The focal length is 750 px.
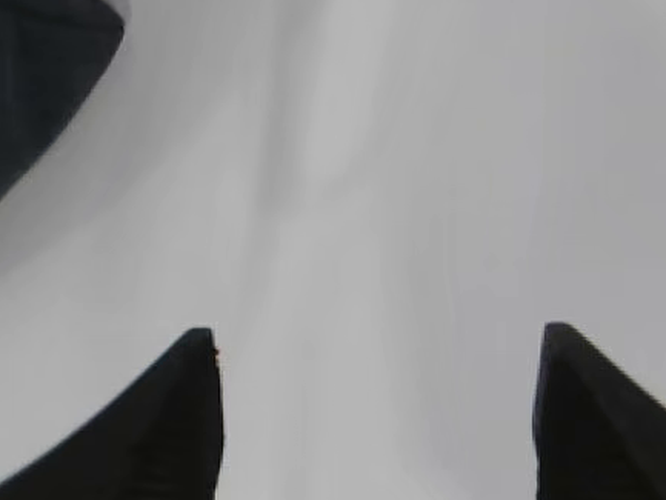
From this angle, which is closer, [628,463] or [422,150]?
[628,463]

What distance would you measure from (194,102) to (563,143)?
0.502 feet

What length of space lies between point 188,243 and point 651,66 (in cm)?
20.6

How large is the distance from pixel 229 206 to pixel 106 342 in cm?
7.5

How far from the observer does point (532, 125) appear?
1.014ft

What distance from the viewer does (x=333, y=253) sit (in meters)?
0.316

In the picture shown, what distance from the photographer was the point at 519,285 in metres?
0.318

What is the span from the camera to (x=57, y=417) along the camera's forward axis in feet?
1.064

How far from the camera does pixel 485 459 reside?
1.079 ft

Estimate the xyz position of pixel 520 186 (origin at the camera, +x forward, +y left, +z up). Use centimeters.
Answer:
(31.3, -7.9, 2.7)

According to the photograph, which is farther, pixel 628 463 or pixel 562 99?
pixel 562 99

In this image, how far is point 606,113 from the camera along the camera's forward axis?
0.309 m

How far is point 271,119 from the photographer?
30.8 centimetres

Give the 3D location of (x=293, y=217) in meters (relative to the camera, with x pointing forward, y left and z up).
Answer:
(0.313, 0.016, 0.013)

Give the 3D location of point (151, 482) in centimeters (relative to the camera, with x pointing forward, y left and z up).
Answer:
(9.1, 2.1, -2.7)

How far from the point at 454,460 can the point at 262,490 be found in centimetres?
8.3

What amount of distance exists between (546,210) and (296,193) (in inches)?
4.17

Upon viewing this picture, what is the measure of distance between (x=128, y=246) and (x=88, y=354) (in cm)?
4.8

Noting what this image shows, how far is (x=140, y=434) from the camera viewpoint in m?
0.090

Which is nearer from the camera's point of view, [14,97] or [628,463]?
[628,463]

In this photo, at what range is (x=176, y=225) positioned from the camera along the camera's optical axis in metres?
0.313
